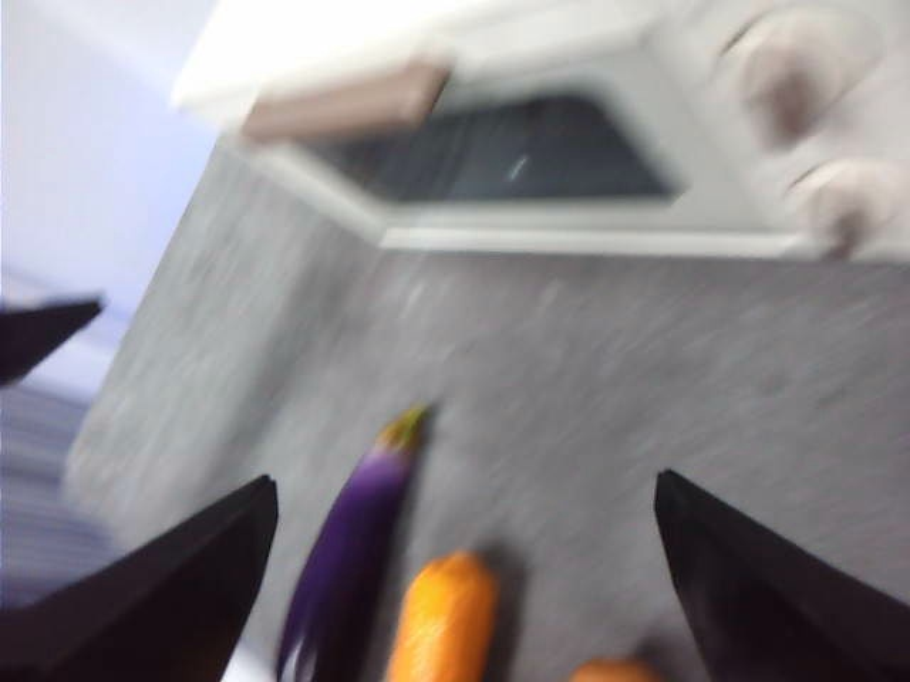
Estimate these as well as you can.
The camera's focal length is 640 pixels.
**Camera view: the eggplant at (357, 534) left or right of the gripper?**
left

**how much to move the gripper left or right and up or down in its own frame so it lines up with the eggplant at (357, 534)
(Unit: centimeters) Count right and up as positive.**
[-6.7, -18.2]

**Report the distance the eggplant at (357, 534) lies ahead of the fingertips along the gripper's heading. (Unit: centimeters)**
21.9

